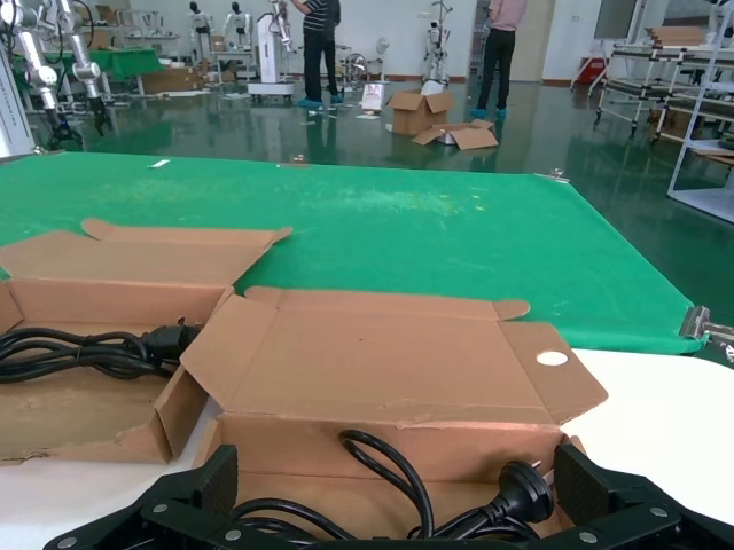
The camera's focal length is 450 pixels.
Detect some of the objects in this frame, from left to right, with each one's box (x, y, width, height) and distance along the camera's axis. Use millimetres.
1. open brown cardboard box: [0, 220, 290, 244]; 470 mm
2. black power cable: [0, 325, 200, 60]; 419 mm
3. open brown cardboard box: [182, 288, 425, 249]; 346 mm
4. open brown cardboard box: [211, 34, 15, 18]; 6135 mm
5. black power cable: [232, 430, 321, 117]; 271 mm
6. white standing fan: [376, 37, 14, 47]; 6230 mm
7. open brown cardboard box: [388, 89, 67, 47]; 3697 mm
8. open brown cardboard box: [413, 119, 86, 31]; 3546 mm
9. red trash bin: [578, 57, 28, 28]; 5891 mm
10. white metal shelf: [667, 2, 67, 221]; 2623 mm
11. metal clamp: [679, 306, 55, 57]; 460 mm

